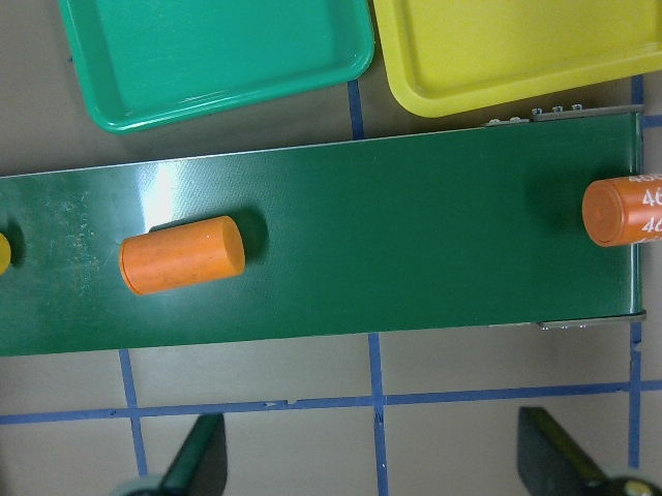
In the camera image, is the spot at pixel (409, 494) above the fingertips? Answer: no
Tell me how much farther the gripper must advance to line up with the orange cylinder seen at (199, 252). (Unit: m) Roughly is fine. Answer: 0.20 meters
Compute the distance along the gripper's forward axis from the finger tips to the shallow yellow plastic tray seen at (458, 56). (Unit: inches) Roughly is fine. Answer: 11 inches
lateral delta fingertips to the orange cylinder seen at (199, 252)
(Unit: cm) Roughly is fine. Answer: left: 11 centimeters
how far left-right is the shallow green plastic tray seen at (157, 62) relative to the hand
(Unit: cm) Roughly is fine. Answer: left: 17 centimeters
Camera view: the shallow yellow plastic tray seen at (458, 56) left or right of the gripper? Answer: right
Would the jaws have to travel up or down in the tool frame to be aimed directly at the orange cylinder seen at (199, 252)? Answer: up
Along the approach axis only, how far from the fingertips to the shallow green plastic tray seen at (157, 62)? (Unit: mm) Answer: 287 millimeters
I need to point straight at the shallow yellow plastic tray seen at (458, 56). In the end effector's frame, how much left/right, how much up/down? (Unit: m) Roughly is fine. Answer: right: 0.09 meters and up: 0.19 meters
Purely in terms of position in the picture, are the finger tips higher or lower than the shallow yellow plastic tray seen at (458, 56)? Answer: lower
